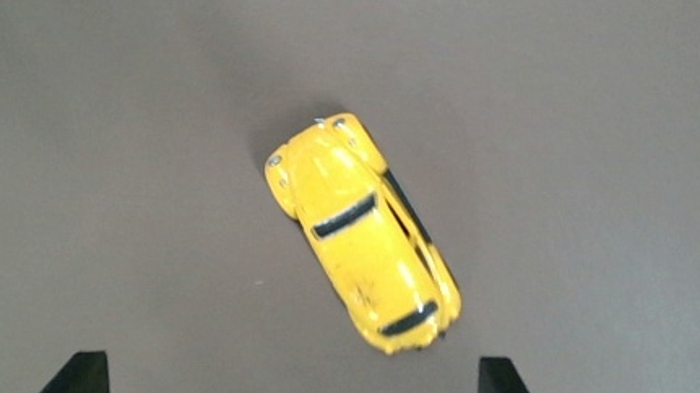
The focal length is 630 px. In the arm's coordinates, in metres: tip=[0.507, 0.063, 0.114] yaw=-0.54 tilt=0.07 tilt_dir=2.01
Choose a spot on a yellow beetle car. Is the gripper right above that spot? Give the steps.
Yellow beetle car: pixel (330, 179)
Going straight down, the gripper lands at: (323, 275)
Error right in the image: about 0.004 m
Error up in the image: about 0.038 m
Image right, in the arm's axes = (cos(yaw), sin(yaw)) = (cos(-0.54), sin(-0.54)) = (0.858, -0.514)
Image up, in the arm's axes = (-sin(yaw), cos(yaw)) = (0.514, 0.858)
Move = error right * image right + error up * image up = 0.004 * (0.858, -0.514) + 0.038 * (0.514, 0.858) = (0.023, 0.031) m
Target = tip + move = (0.507, 0.063) + (0.023, 0.031) = (0.530, 0.094) m
Length of the move = sqrt(0.023^2 + 0.031^2) = 0.039 m
Lined up (within 0.02 m)? 0.039 >= 0.02, so no
